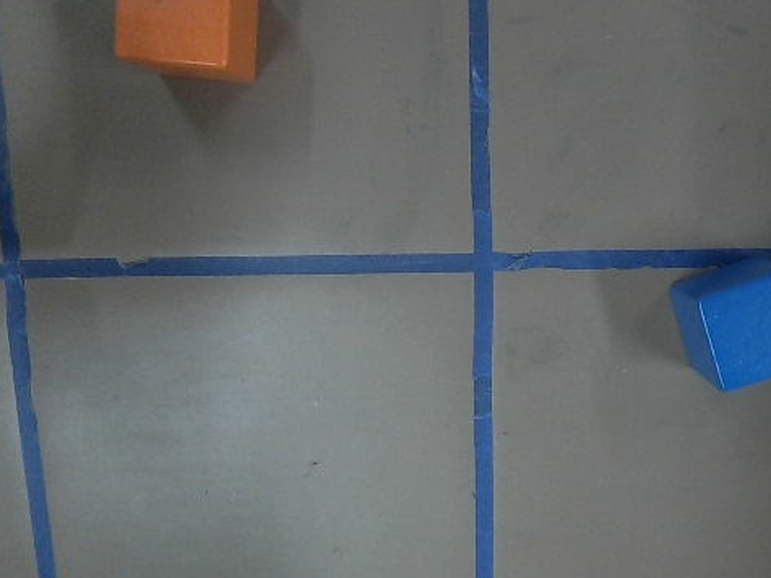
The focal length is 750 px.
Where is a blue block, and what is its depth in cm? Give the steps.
Location: (745, 323)
Edge pixels: (728, 267), (763, 380)
Apparent span = √((763 - 728)² + (380 - 267)²) = 118 px
True span ≈ 6.0 cm
Distance from the camera = focal length · true span / apparent span = 750 · 6.0 / 118 = 38.1 cm
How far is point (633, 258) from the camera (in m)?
0.40
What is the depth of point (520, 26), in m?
0.38
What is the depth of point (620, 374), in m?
0.41
